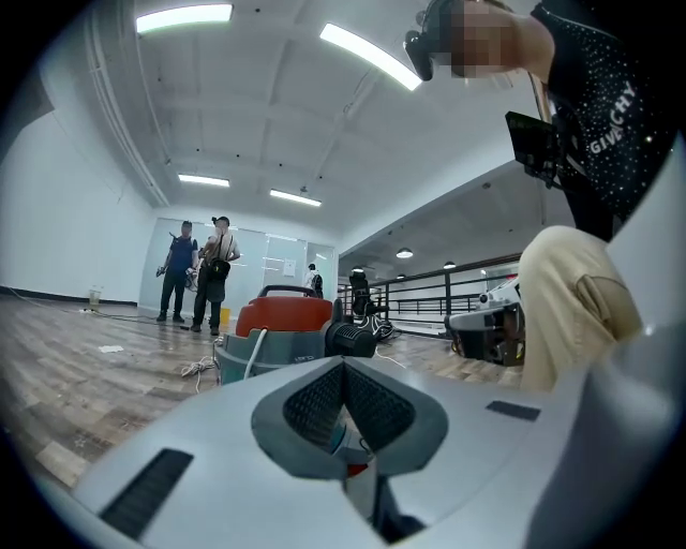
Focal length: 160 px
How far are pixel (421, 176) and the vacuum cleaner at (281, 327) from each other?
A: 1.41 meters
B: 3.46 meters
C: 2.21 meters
B
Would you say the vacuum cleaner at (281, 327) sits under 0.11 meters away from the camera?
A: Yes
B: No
B
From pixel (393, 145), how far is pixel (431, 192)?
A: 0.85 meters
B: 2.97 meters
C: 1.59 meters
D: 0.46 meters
C
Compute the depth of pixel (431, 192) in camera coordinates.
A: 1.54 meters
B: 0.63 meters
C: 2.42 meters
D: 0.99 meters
C
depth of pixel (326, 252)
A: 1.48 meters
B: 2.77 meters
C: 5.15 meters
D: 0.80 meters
C
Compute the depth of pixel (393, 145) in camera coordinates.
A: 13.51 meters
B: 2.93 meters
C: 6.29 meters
B
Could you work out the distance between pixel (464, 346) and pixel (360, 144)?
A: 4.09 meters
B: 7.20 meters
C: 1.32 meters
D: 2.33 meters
A
